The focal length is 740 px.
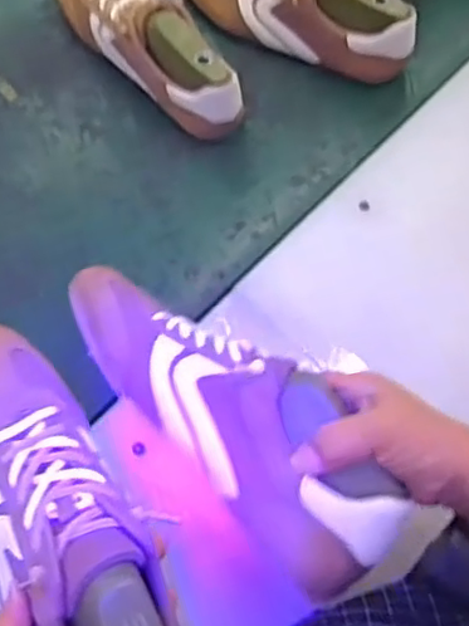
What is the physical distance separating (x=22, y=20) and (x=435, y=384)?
58.6 cm

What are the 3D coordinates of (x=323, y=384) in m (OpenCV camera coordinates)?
(0.059, 0.045, 0.508)

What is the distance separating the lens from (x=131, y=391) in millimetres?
499

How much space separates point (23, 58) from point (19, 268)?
25.6 cm

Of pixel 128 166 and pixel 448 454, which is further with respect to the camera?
pixel 128 166

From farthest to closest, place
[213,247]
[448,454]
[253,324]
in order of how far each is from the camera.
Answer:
[213,247]
[253,324]
[448,454]

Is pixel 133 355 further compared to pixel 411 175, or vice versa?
pixel 411 175

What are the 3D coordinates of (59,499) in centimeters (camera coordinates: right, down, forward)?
(-9.7, 10.1, 41.7)

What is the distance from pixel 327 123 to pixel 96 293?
1.199 ft

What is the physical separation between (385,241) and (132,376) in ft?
0.92

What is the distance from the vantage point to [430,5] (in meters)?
0.84

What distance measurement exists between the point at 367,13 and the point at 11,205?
0.41 m

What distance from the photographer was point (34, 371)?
0.47m

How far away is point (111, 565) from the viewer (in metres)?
0.40

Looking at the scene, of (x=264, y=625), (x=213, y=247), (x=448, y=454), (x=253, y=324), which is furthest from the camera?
(x=213, y=247)

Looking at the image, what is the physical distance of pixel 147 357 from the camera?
19.60 inches

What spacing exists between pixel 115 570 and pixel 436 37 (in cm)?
67.4

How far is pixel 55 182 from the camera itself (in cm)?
72.8

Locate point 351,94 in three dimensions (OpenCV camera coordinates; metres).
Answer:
(0.127, -0.240, 0.787)

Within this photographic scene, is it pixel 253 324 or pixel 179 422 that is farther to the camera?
pixel 253 324

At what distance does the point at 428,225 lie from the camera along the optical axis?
0.66 metres

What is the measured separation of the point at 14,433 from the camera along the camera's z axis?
0.45 meters

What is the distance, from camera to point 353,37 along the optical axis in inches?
29.01
